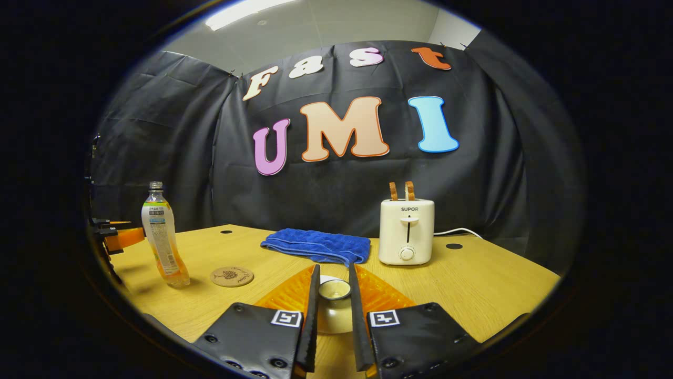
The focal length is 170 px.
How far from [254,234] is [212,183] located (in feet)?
1.93

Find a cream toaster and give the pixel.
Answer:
(406, 231)

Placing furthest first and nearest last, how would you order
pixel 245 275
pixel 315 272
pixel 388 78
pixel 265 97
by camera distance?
pixel 265 97, pixel 388 78, pixel 245 275, pixel 315 272

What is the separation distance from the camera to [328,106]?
0.73 m

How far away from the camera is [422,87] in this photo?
0.60 meters

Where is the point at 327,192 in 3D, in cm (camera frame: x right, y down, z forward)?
(-4.0, 0.0, 77.1)

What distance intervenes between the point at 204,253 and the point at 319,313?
0.51 m

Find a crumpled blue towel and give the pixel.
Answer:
[315,245]

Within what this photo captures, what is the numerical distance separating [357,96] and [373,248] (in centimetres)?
76.4

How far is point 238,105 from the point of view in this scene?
0.96 m

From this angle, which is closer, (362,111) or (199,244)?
(199,244)

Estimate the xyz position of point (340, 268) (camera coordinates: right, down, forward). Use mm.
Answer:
(11, 210, 379)

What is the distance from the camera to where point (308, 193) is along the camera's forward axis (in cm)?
80.3

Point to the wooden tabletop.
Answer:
(489, 284)

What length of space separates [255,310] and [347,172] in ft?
2.30

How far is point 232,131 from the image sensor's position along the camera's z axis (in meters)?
0.94

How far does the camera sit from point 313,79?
2.528 feet

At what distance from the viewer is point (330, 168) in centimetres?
75.8

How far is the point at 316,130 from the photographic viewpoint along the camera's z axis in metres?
0.75

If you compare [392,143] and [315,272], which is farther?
[392,143]

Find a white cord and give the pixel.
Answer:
[471,232]
